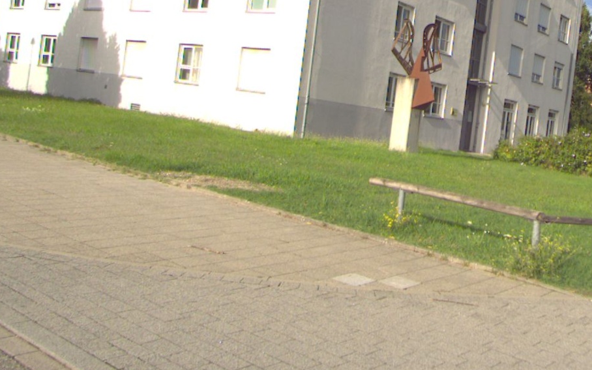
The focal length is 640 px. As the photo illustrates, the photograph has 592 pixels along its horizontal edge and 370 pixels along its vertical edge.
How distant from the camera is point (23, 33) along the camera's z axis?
35.5 meters

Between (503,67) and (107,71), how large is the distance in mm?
18399

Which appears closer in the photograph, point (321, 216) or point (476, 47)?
point (321, 216)

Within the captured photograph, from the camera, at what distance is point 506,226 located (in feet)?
28.6

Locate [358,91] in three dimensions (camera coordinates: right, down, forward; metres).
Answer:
(2.32, -3.29, 23.54)

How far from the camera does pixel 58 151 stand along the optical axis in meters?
13.0

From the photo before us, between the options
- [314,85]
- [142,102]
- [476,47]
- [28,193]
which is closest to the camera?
[28,193]

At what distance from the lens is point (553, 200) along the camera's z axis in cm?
1336

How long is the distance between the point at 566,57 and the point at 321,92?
2113 cm

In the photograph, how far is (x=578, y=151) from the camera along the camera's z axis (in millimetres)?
23656

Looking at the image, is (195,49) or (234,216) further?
(195,49)

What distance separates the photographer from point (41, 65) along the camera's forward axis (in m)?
34.4

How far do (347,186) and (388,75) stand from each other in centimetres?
1433

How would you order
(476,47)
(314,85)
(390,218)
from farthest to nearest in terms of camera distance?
(476,47) → (314,85) → (390,218)

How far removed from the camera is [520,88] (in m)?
32.6

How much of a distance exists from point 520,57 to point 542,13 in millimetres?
3322

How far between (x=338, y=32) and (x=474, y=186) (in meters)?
9.74

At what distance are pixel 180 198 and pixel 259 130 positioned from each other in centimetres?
1347

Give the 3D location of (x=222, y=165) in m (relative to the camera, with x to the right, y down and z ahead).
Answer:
(-1.31, -0.37, 12.39)

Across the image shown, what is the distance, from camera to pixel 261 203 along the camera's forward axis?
30.2 feet

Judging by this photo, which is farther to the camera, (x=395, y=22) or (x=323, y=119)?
(x=395, y=22)

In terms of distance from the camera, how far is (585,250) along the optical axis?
270 inches

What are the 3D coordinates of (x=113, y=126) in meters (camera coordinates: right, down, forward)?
(-4.90, -1.61, 19.08)
